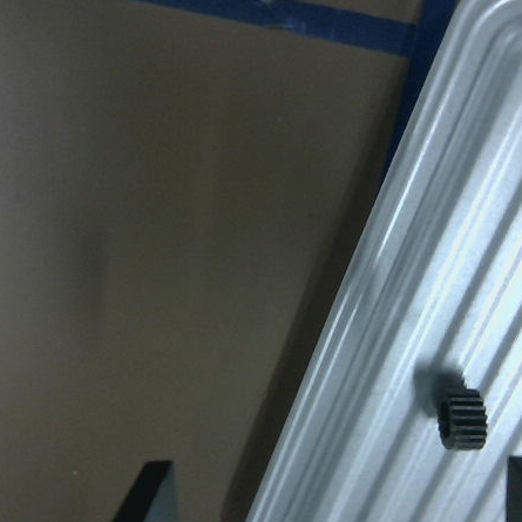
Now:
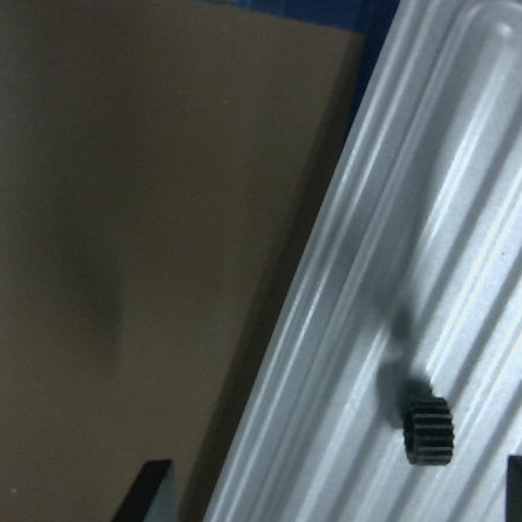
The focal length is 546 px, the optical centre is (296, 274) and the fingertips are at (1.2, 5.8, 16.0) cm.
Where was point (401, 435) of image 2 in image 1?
[436, 422]
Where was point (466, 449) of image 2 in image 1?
[495, 434]
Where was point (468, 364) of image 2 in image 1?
[498, 357]
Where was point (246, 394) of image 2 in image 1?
[296, 386]
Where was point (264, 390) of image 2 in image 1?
[313, 381]
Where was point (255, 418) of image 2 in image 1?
[303, 406]
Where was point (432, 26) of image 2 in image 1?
[471, 50]
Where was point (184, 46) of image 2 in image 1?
[242, 67]
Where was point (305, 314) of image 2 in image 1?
[350, 312]
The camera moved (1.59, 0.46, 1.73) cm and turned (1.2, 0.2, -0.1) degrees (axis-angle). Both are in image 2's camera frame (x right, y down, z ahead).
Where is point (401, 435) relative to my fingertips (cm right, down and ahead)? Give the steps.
In image 1: (436, 422)
Lens distortion: small
With the camera's turn undone = (436, 422) rotated by (-1.2, -0.2, 0.1) degrees = (435, 434)
Disparity in x = 435 - 401 = 34 px
Pixels from centre = 435 - 296 = 139 px
Depth = (focal length · move right - pixels from centre · move ahead) / disparity = (546 · 1.59 - 139 · 1.73) / 34 = (868.14 - 240.47) / 34 = 627.67 / 34 = 18.5 cm
Right of the camera = (x - centre x) · depth / focal length = (401 - 296) · 18.5 / 546 = 3.6 cm
Down from the camera = (y - centre y) · depth / focal length = (435 - 274) · 18.5 / 546 = 5.5 cm
From the fingertips = (right, down, depth) - fingertips = (3.6, 5.5, 18.5) - (1.2, 5.8, 16.0) = (2.4, -0.3, 2.5) cm
Between the fingers? no
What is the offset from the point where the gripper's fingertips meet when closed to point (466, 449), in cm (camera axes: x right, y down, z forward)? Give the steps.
In image 1: (495, 434)
Lens distortion: small
With the camera's turn undone = (495, 434) rotated by (-1.2, -0.2, 0.1) degrees = (494, 447)
Disparity in x = 494 - 466 = 28 px
Pixels from centre = 494 - 296 = 198 px
Depth = (focal length · move right - pixels from centre · move ahead) / disparity = (546 · 1.59 - 198 · 1.73) / 28 = (868.14 - 342.54) / 28 = 525.6 / 28 = 18.8 cm
Right of the camera = (x - centre x) · depth / focal length = (466 - 296) · 18.8 / 546 = 5.9 cm
Down from the camera = (y - centre y) · depth / focal length = (449 - 274) · 18.8 / 546 = 6.0 cm
From the fingertips = (right, down, depth) - fingertips = (5.9, 6.0, 18.8) - (1.2, 5.8, 16.0) = (4.7, 0.2, 2.8) cm
Between the fingers? no
